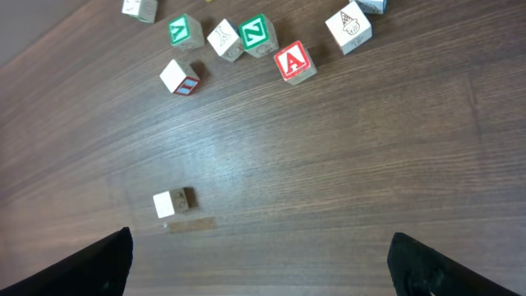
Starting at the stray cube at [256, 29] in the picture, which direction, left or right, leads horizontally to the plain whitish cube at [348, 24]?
right
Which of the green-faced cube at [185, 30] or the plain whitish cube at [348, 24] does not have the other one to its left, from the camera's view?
the green-faced cube
